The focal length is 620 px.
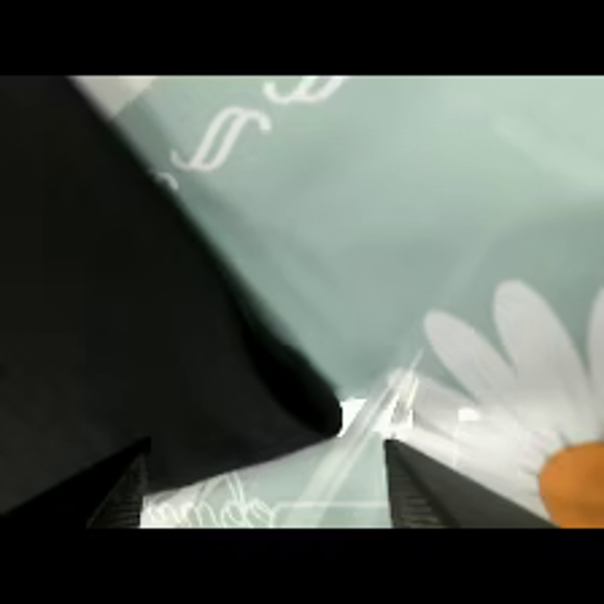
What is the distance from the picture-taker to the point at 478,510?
0.139 metres

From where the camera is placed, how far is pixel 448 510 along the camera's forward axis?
147 mm

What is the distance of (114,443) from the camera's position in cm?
28.7

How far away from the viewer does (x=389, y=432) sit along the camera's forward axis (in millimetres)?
201

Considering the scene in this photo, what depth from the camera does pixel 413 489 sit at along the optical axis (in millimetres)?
168

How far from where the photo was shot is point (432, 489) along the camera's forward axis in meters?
0.156

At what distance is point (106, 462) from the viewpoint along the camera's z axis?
0.564 ft

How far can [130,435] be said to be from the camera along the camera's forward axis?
0.912 feet
